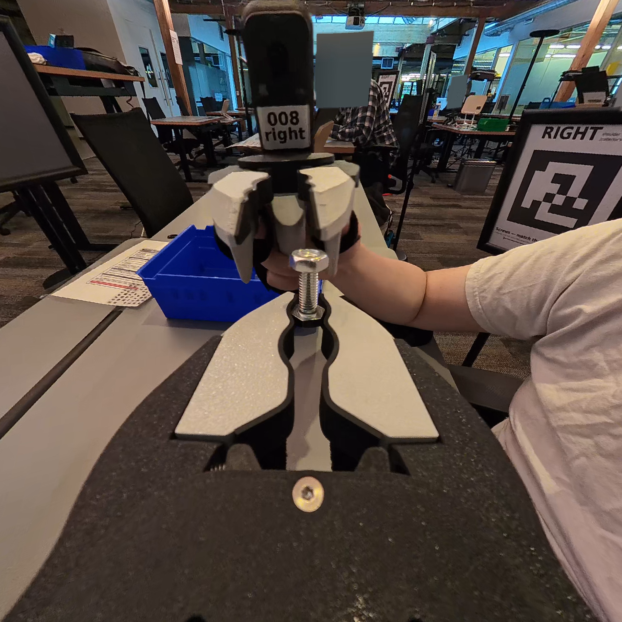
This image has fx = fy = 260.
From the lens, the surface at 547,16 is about four thousand nine hundred ninety-two millimetres away.
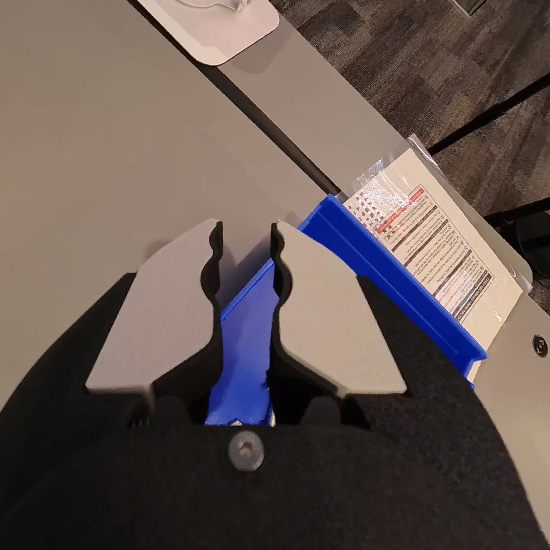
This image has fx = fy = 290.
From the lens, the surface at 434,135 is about one thousand five hundred eighty-five millimetres away.
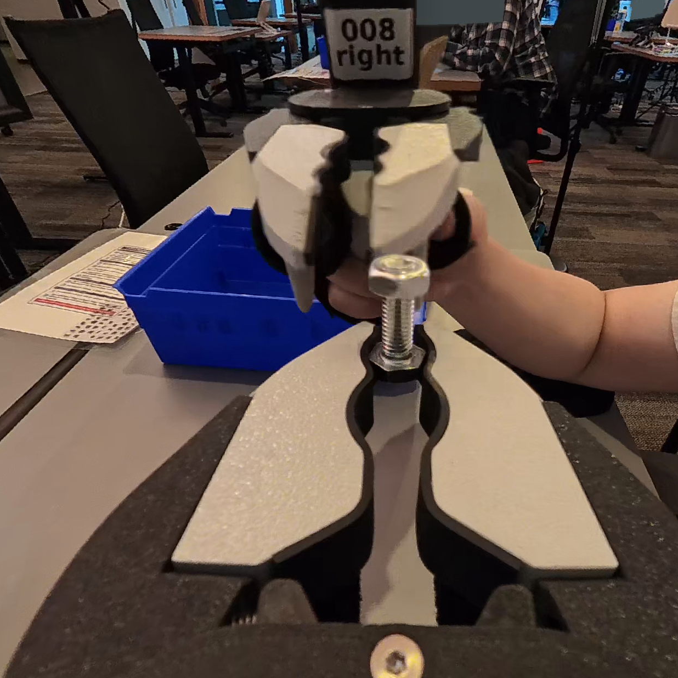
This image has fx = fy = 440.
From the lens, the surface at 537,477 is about seventy-three millimetres away.
